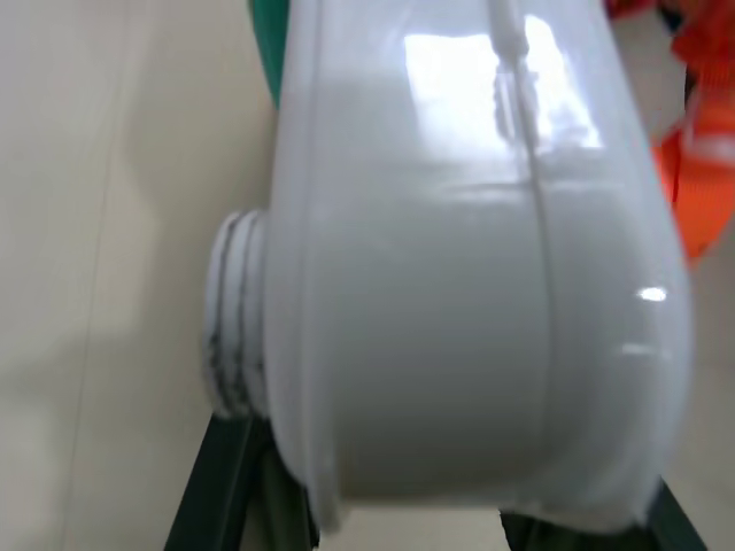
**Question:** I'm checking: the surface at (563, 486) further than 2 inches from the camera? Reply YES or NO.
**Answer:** YES

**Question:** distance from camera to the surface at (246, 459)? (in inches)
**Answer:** Approx. 2.5 inches

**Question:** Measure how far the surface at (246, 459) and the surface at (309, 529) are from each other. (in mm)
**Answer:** Approx. 21 millimetres

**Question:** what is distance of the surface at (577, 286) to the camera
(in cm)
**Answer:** Approx. 6.2 centimetres

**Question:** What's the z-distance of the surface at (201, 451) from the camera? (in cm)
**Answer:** Approx. 6.5 centimetres

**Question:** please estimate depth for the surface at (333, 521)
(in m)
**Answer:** Approx. 0.065 metres

